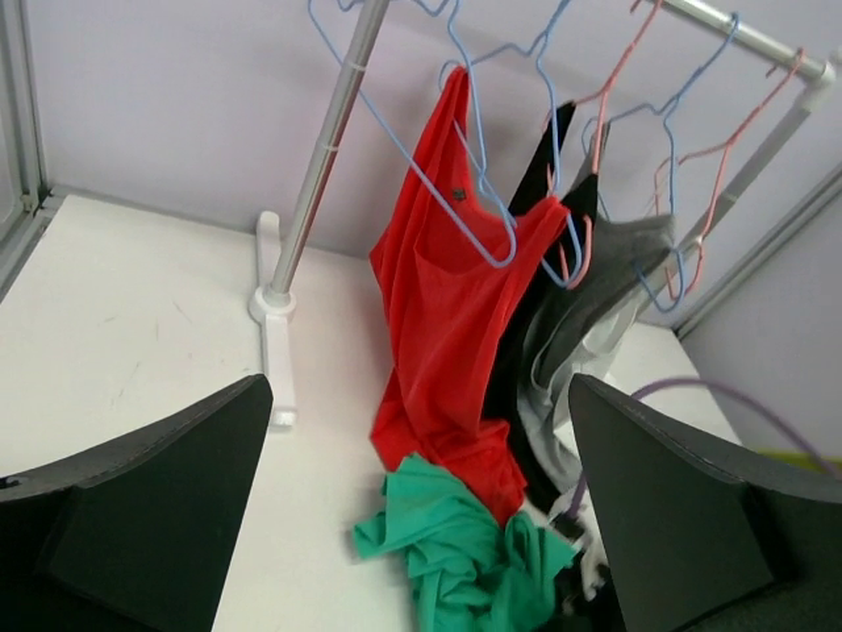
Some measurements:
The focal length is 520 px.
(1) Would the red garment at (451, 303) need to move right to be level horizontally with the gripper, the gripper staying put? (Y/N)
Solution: N
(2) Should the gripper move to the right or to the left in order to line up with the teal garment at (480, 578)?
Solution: Right
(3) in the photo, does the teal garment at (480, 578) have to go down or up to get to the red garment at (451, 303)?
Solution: Up
